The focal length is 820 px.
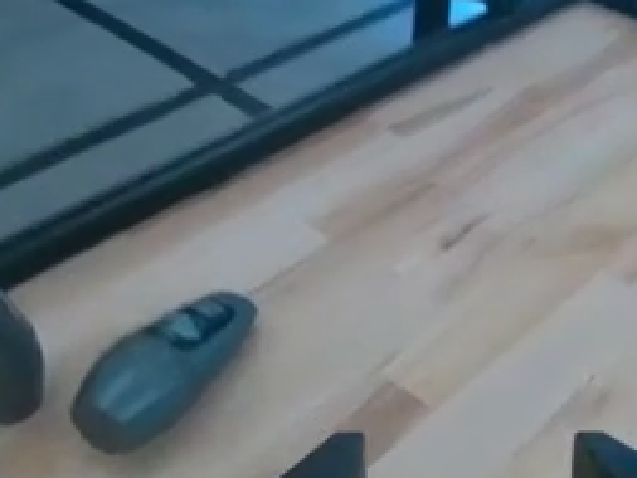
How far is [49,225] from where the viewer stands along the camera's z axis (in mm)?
491

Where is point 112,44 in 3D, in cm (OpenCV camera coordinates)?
(-63.9, -60.5, 273.0)

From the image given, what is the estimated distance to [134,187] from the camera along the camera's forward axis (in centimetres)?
51.9

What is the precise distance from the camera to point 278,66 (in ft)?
8.432

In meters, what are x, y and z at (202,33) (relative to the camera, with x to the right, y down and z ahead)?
(-0.361, -0.649, 2.755)

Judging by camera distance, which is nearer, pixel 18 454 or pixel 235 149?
pixel 18 454

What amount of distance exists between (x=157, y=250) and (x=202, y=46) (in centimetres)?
229.1

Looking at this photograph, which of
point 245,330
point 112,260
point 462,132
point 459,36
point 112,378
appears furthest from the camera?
point 459,36

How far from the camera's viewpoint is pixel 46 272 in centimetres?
48.4

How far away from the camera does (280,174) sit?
0.556 metres

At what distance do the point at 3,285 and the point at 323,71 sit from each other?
213.7cm

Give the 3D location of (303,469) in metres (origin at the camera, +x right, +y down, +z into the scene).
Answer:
(-0.002, 0.026, 0.090)

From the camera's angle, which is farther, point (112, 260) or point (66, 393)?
point (112, 260)

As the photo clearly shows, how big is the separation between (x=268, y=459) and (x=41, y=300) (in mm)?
172

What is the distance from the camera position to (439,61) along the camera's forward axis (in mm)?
664

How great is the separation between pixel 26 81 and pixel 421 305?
2344mm

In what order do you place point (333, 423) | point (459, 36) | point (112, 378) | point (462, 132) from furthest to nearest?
point (459, 36), point (462, 132), point (333, 423), point (112, 378)

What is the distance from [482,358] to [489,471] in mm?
72

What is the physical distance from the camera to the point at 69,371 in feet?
1.386

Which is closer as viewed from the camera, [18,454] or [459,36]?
[18,454]

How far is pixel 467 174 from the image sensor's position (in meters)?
0.550

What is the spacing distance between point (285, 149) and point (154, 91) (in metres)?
1.983

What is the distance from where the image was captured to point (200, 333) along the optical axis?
392mm
